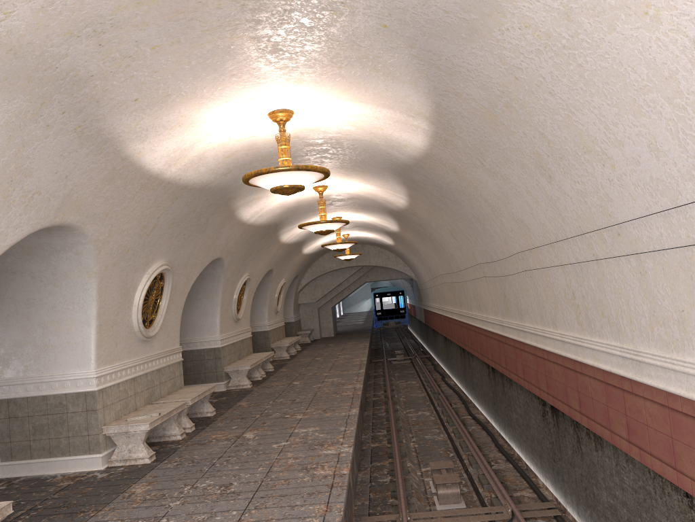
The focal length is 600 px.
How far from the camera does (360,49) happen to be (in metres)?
5.00

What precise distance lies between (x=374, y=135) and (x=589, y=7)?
473 centimetres

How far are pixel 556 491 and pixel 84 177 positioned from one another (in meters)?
6.82

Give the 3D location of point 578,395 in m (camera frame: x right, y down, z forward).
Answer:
(2.40, 1.40, 6.24)

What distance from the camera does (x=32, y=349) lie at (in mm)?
7597

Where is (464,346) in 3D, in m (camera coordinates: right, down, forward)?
(2.83, 2.06, 14.52)

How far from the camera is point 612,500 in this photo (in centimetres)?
584

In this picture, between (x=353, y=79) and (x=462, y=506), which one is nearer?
(x=353, y=79)

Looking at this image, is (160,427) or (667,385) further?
(160,427)

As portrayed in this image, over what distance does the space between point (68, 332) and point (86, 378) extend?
2.02 feet

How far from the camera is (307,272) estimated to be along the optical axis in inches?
1029

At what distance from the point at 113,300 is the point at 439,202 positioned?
510 centimetres

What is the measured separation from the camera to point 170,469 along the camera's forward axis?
7161mm

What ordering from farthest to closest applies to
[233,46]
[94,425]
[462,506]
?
[462,506] → [94,425] → [233,46]

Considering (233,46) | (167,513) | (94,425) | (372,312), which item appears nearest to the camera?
(233,46)

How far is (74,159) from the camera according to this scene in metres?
5.53

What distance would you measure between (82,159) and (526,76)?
4.02 m

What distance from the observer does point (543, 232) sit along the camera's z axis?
240 inches

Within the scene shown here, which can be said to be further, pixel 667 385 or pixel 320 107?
pixel 320 107

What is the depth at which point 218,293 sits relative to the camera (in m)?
13.4

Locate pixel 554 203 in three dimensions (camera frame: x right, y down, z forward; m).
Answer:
(1.85, -0.51, 5.36)

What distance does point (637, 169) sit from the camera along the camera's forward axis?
371cm

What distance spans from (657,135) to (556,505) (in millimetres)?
5772
